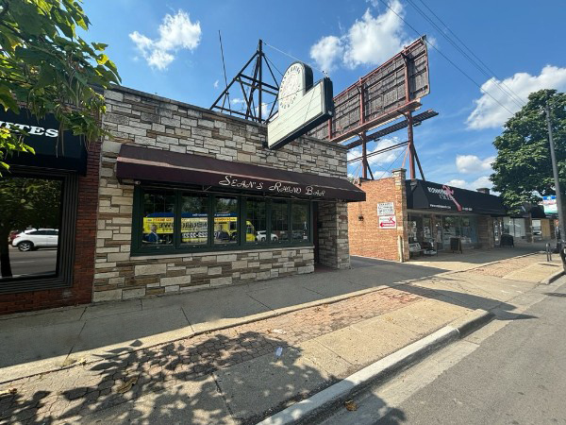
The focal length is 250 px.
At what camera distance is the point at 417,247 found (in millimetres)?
13836

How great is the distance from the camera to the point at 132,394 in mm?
2691

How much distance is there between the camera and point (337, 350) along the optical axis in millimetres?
3680

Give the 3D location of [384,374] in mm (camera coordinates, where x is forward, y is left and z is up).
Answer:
(3203, -1311, -2091)

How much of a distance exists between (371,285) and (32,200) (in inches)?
337

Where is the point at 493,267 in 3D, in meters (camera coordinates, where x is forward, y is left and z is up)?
(11.00, -9.36, -2.45)

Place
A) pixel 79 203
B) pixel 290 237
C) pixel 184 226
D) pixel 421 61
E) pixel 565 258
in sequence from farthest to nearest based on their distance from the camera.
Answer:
pixel 421 61, pixel 565 258, pixel 290 237, pixel 184 226, pixel 79 203

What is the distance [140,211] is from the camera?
606 centimetres

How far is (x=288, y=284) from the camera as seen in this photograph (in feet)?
23.7

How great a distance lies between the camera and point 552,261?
12.9 m

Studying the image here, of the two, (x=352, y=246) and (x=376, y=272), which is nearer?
(x=376, y=272)

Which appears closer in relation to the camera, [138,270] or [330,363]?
[330,363]

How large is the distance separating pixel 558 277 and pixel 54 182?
16137 mm

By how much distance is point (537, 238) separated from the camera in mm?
30203

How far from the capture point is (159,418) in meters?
2.36

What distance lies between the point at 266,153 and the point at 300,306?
4.75 m

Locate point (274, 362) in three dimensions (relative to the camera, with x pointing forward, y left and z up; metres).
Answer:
(3.35, 0.12, -2.02)

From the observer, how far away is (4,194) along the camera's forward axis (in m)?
5.01

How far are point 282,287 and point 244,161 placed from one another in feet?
12.6

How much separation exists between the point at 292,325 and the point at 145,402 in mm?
2587

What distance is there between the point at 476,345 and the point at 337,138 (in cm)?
1690

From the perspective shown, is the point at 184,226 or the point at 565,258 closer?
the point at 184,226

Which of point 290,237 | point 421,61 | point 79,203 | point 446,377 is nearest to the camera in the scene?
point 446,377
